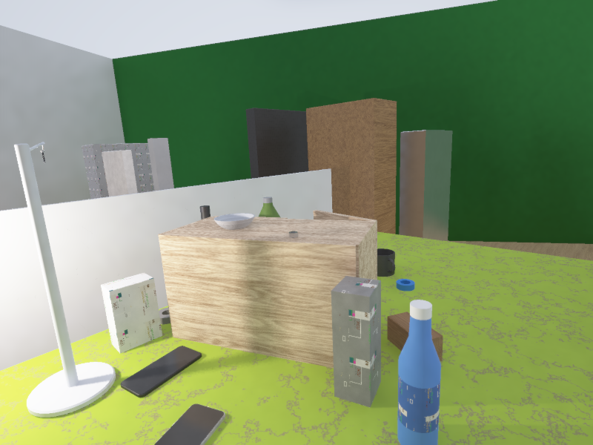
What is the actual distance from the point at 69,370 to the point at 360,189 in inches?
70.86

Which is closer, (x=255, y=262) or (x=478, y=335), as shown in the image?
(x=255, y=262)

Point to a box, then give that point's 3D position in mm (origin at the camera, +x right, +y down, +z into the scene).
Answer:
[356,339], at (105, 203, 593)

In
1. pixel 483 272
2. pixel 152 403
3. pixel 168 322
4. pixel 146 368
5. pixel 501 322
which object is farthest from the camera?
pixel 483 272

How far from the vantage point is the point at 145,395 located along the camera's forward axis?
0.668m

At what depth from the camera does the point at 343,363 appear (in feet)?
2.021

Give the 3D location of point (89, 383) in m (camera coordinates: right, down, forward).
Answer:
(-0.422, 0.329, 0.694)

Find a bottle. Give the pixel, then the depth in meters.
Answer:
(419,380), 0.486 meters

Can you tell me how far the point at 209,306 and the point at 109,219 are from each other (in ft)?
1.803

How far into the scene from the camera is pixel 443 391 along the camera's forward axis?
639 millimetres

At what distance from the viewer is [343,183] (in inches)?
88.75

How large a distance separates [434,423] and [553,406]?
25.8 cm

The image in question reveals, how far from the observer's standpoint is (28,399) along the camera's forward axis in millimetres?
657

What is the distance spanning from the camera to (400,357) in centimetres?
51.3

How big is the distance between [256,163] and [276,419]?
201.0 centimetres

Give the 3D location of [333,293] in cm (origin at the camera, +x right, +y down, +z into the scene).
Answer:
(6.4, 12.4, 59.5)

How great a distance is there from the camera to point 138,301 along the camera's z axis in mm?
835

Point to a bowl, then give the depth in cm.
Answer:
(233, 217), 89.7 cm

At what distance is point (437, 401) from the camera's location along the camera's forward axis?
501 millimetres

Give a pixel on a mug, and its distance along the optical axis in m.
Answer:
(385,262), 1.201 m
